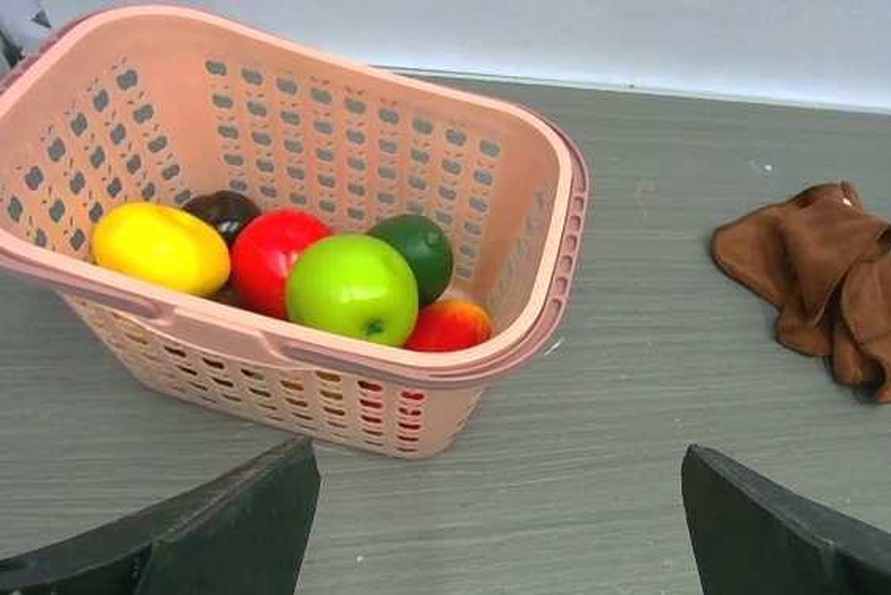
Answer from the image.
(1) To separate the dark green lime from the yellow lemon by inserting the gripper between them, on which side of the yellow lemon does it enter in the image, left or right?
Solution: right
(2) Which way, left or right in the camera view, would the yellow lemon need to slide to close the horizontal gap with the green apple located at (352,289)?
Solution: right
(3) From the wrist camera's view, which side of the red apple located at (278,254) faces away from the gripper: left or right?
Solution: left
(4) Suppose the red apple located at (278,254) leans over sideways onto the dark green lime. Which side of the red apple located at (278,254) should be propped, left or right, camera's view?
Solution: right
